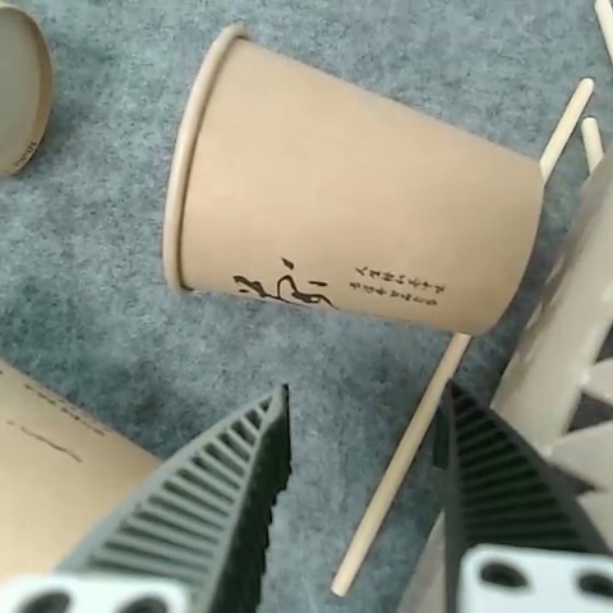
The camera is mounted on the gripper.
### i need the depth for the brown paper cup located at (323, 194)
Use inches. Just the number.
5.3

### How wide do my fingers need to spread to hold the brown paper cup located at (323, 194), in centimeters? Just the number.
5.5

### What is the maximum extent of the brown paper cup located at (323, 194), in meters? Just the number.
0.087

